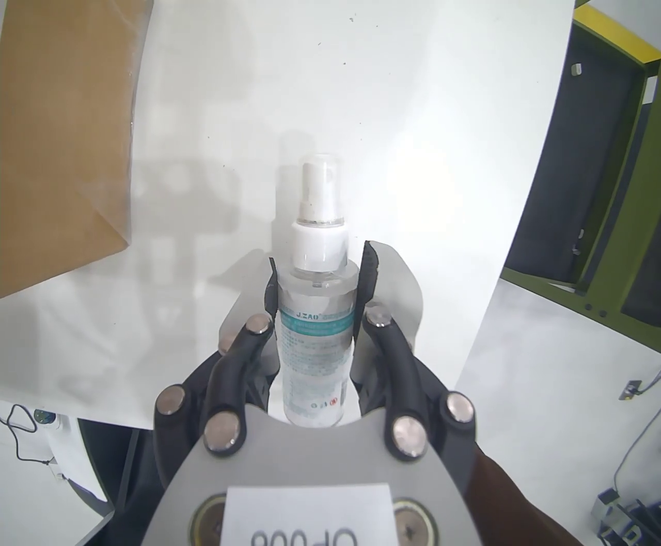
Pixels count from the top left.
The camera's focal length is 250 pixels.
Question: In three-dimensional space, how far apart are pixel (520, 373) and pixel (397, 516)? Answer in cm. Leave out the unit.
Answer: 134.1

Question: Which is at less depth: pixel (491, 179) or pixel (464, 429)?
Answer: pixel (464, 429)

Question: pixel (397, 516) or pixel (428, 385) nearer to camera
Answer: pixel (397, 516)

